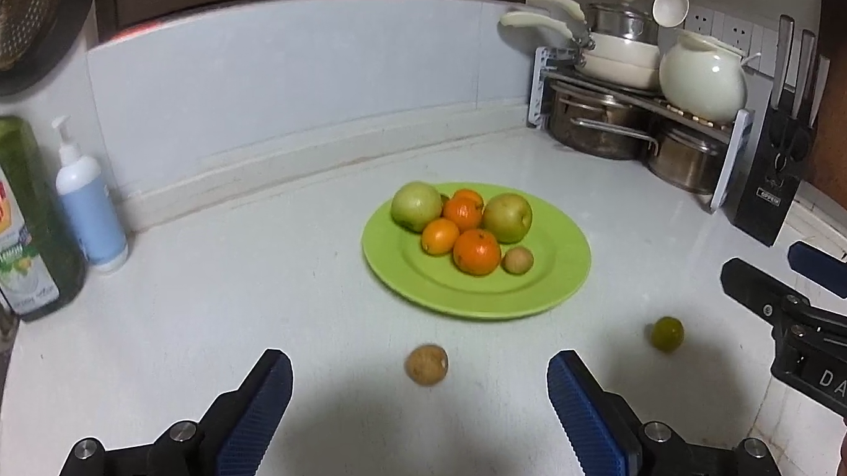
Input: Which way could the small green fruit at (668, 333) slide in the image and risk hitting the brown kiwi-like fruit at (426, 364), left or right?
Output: left
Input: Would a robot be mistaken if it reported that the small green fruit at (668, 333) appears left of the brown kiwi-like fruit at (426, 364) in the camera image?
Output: yes
